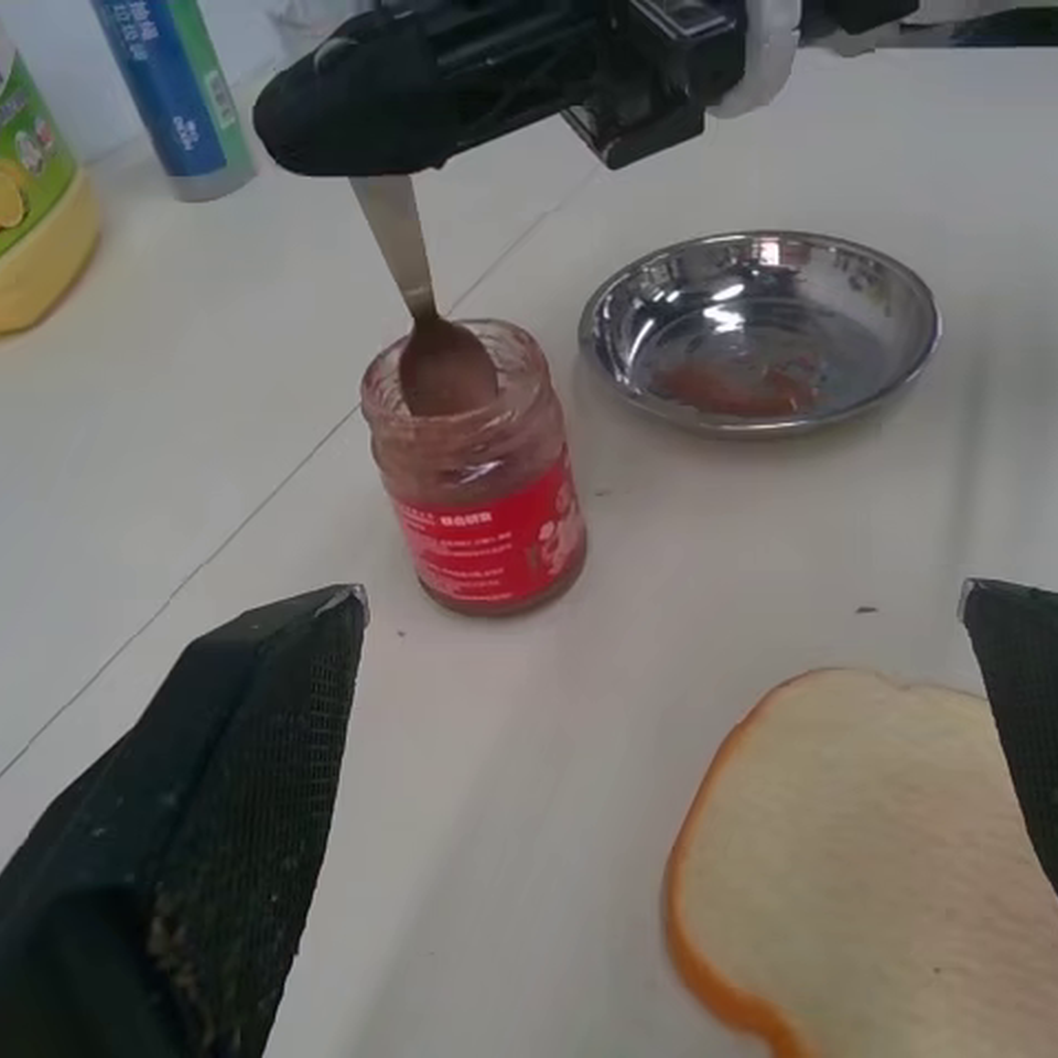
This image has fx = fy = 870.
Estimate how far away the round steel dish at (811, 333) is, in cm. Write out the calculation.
Real size: about 13.7 cm
Opposite edges: (580, 333), (940, 333)
Apparent size = 940 - 580 = 360 px
Distance from the camera = focal length * real size / apparent size = 870 * 13.7 / 360 = 33.1 cm
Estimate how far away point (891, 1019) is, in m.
0.17
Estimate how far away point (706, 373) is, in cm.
35.4
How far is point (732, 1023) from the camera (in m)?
0.18
